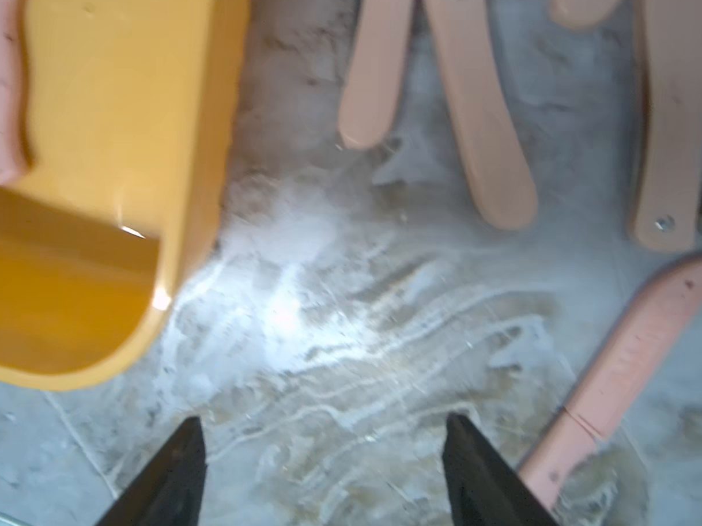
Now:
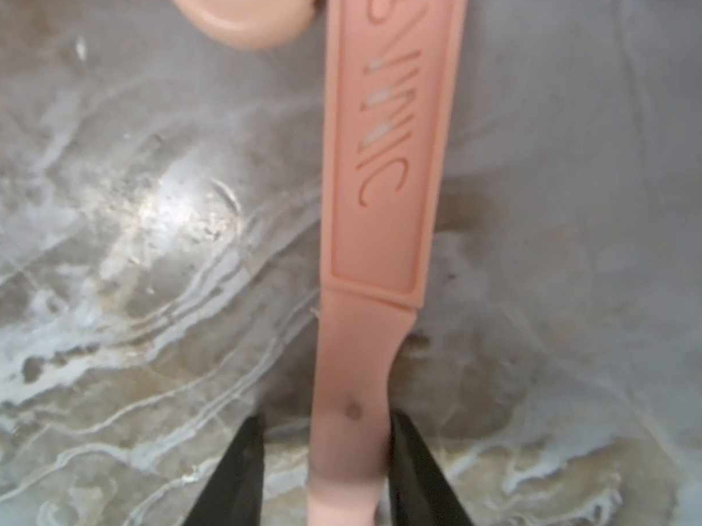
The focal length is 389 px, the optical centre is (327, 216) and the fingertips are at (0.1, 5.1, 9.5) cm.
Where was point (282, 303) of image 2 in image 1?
[454, 337]
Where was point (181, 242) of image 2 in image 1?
[416, 300]
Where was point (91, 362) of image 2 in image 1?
[346, 353]
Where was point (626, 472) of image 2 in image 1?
[619, 470]
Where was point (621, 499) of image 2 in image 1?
[617, 490]
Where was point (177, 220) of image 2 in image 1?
[418, 289]
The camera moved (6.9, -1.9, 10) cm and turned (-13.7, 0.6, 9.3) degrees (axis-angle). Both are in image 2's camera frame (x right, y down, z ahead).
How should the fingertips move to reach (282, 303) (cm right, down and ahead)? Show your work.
Same point in image 1: (454, 337)
Lens distortion: small
Corrected for the turn = (454, 337) rotated by (13.7, -0.6, -9.3) degrees = (455, 220)
Parallax in x = 455 - 282 = 173 px
Pixels from centre = 455 - 327 = 128 px
Depth = (focal length * move right - pixels from centre * move ahead) / parallax = (389 * 6.9 - 128 * 10) / 173 = (2684.1 - 1280) / 173 = 1404.1 / 173 = 8.1 cm
Right of the camera = (x - centre x) * depth / focal length = (282 - 327) * 8.1 / 389 = -0.9 cm
Down from the camera = (y - centre y) * depth / focal length = (303 - 216) * 8.1 / 389 = 1.8 cm
Offset = (right, down, depth) - fingertips = (-0.9, 1.8, 8.1) - (0.1, 5.1, 9.5) = (-1.0, -3.3, -1.4) cm
Between the fingers? no
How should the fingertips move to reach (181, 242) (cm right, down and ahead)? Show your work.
Same point in image 1: (416, 300)
Lens distortion: small
Corrected for the turn = (416, 300) rotated by (13.7, -0.6, -9.3) degrees = (415, 191)
Parallax in x = 415 - 181 = 234 px
Pixels from centre = 415 - 327 = 88 px
Depth = (focal length * move right - pixels from centre * move ahead) / parallax = (389 * 6.9 - 88 * 10) / 234 = (2684.1 - 880) / 234 = 1804.1 / 234 = 7.7 cm
Right of the camera = (x - centre x) * depth / focal length = (181 - 327) * 7.7 / 389 = -2.9 cm
Down from the camera = (y - centre y) * depth / focal length = (242 - 216) * 7.7 / 389 = 0.5 cm
Offset = (right, down, depth) - fingertips = (-2.9, 0.5, 7.7) - (0.1, 5.1, 9.5) = (-3.0, -4.6, -1.8) cm
Between the fingers? no
